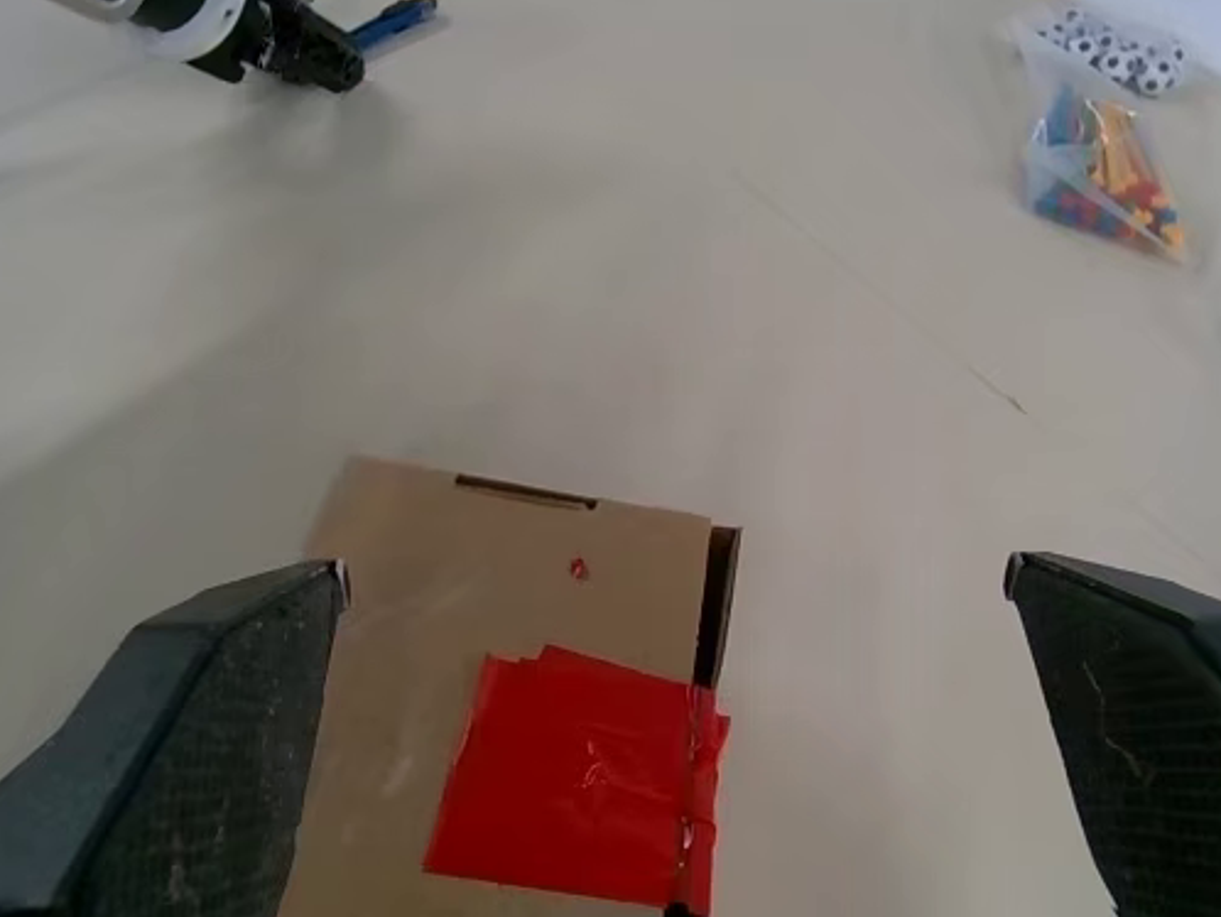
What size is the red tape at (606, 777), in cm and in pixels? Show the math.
True size ≈ 5.0 cm
Opposite edges: (456, 754), (715, 795)
Apparent size = √((715 - 456)² + (795 - 754)²) = 262 px
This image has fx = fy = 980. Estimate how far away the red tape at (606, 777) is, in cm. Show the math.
Depth = focal length · true size / apparent size = 980 · 5.0 / 262 = 18.7 cm
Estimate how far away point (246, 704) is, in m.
0.077
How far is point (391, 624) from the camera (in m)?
0.208
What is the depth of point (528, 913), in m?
0.167
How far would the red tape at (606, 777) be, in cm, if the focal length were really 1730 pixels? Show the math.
Depth = focal length · true size / apparent size = 1730 · 5.0 / 262 = 33.0 cm
